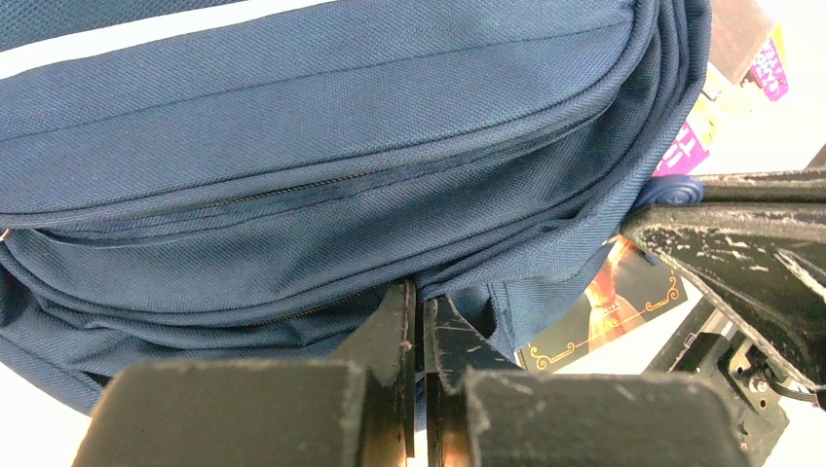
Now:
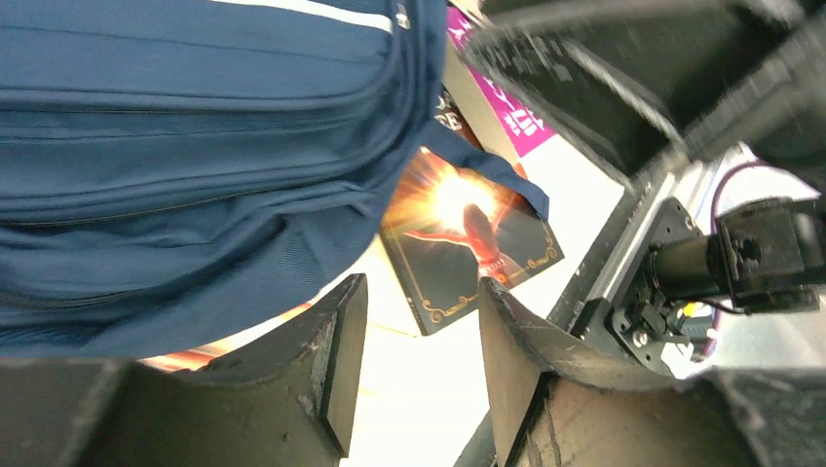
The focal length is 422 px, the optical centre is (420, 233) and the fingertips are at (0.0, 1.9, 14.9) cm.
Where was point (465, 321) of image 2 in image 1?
[570, 366]
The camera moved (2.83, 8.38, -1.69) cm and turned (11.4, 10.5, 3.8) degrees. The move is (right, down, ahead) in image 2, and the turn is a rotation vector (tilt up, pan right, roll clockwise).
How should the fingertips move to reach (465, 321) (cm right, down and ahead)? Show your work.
In image 1: (570, 366)
Lens distortion: small
Without the rotation = (570, 366) rotated by (-11.4, -10.5, -3.8) degrees = (507, 448)
Shift in y = 448 − 321 = 127 px
Pixels from centre = 448 − 233 = 215 px
Depth = (focal length × move down − pixels from centre × move ahead) ÷ shift = (422 × 8.38 − 215 × (-1.69)) ÷ 127 = (3536.36 − (-363.35)) ÷ 127 = 3899.71 ÷ 127 = 30.7 cm
Right of the camera = (x − centre x) × depth ÷ focal length = (465 − 420) × 30.7 ÷ 422 = 3.3 cm
Down from the camera = (y − centre y) × depth ÷ focal length = (321 − 233) × 30.7 ÷ 422 = 6.4 cm
From the fingertips = (right, down, depth) − fingertips = (3.3, 6.4, 30.7) − (0.0, 1.9, 14.9) = (3.3, 4.5, 15.8) cm
Is that point where the fingertips would close? no
